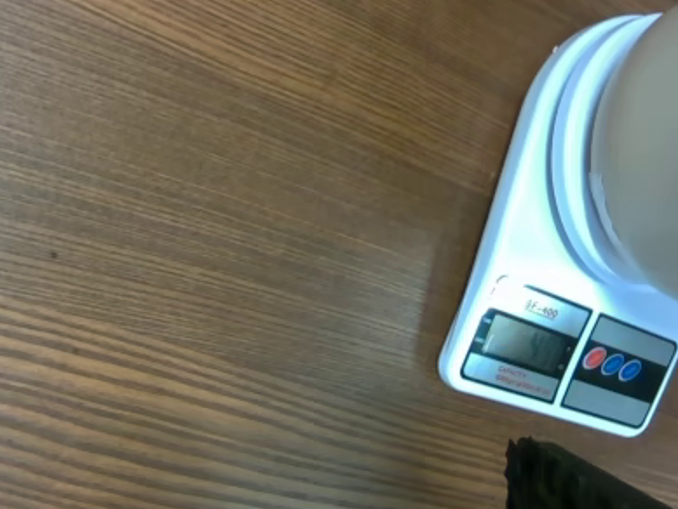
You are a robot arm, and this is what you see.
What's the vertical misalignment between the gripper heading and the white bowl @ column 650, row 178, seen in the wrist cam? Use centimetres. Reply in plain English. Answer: 0.4 centimetres up relative to the gripper axis.
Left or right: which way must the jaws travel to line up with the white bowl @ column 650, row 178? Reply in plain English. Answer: Hmm, right.
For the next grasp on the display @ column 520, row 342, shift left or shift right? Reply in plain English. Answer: Right, I think.
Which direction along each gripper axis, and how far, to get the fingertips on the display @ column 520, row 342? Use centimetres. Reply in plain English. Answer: Shift 13.4 centimetres right, 9.0 centimetres down and 17.1 centimetres forward.
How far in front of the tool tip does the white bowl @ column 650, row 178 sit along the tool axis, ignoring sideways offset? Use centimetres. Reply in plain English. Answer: 14.7 centimetres along the approach axis.
